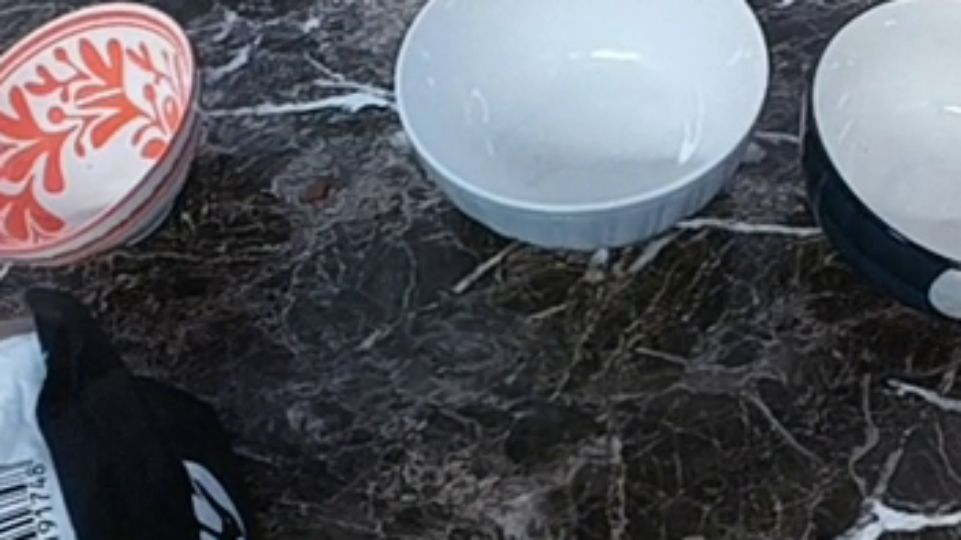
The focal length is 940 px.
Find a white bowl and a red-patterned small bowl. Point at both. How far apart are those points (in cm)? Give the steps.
White bowl: pixel (584, 75), depth: about 33.2 cm
Red-patterned small bowl: pixel (67, 152), depth: about 35.7 cm
Gap in the image plane: about 21.8 cm
Depth gap = 35.7 - 33.2 = 2.5 cm
Distance = sqrt(gap in the image plane^2 + depth gap^2) = sqrt(21.8^2 + 2.5^2) = 21.9 cm
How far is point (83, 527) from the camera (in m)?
0.19
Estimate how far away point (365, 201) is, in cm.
35.3
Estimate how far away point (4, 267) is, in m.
0.36
